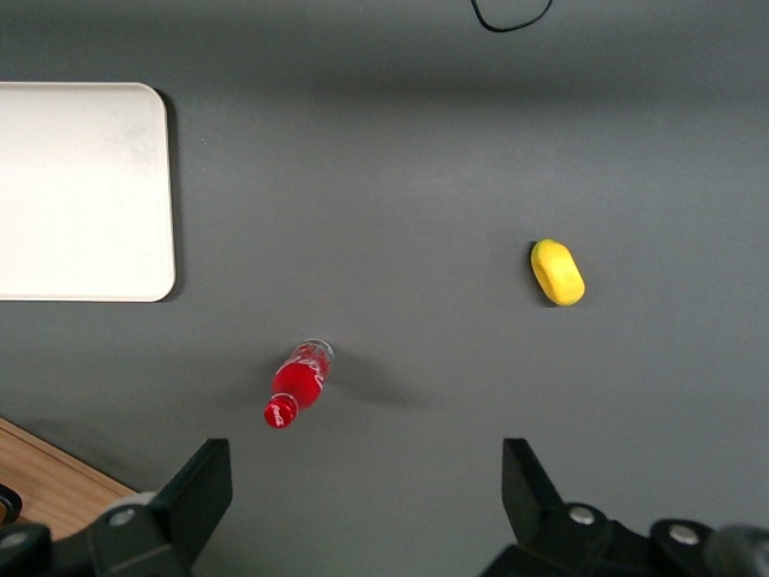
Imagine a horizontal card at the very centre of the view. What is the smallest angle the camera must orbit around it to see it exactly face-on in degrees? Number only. 8
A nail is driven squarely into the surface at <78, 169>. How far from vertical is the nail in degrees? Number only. 0
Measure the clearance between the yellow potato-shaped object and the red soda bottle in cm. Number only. 26.7
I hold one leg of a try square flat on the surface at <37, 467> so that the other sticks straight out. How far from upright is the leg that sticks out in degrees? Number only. 90
